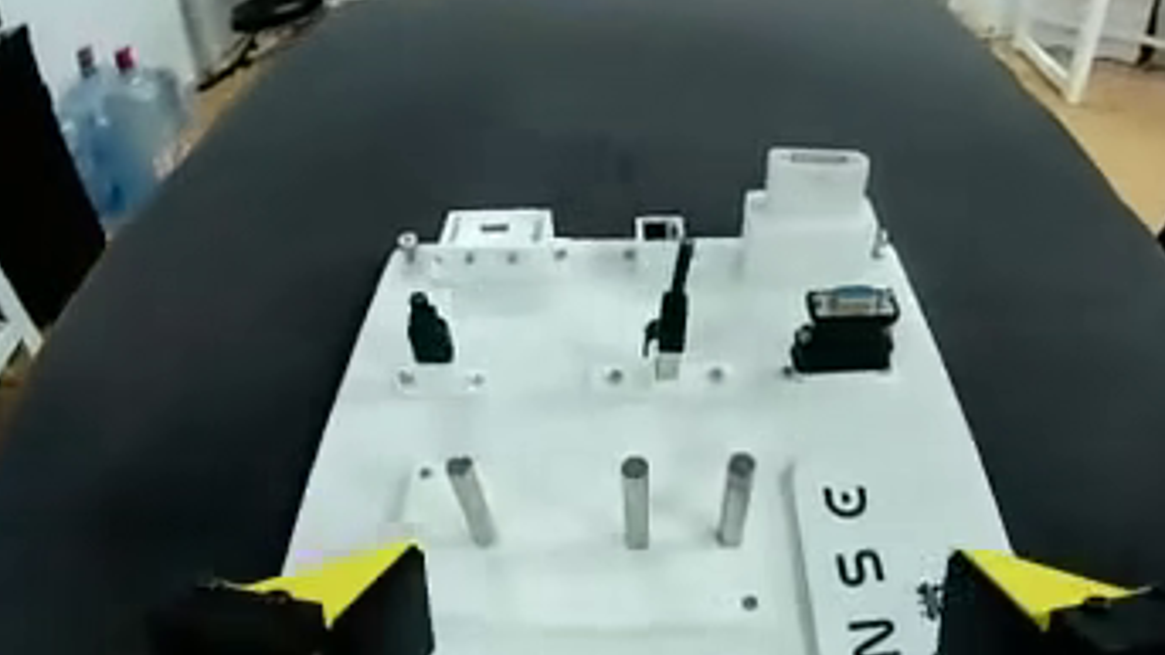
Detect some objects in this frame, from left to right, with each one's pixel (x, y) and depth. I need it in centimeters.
black connector: [429, 334], 25.7 cm
metal peg: [460, 473], 19.2 cm
metal peg: [742, 466], 19.7 cm

